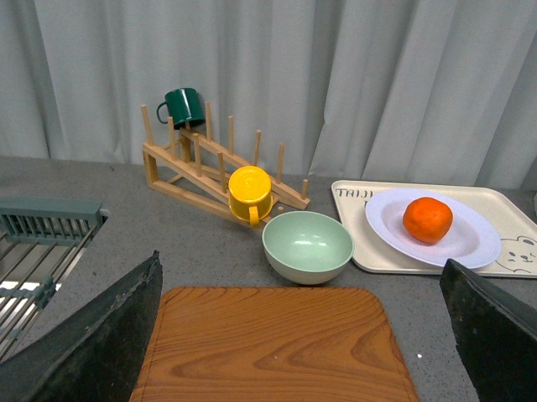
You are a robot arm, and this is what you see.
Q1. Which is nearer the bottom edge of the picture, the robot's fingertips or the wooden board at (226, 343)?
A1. The wooden board at (226, 343)

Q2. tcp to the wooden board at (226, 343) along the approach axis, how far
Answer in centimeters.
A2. Roughly 18.4 centimeters

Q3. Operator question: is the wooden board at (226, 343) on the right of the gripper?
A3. No

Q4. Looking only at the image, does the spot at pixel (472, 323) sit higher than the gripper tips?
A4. No

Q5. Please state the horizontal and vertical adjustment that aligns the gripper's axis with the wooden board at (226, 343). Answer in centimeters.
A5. 5.9 centimeters left; 27.4 centimeters down

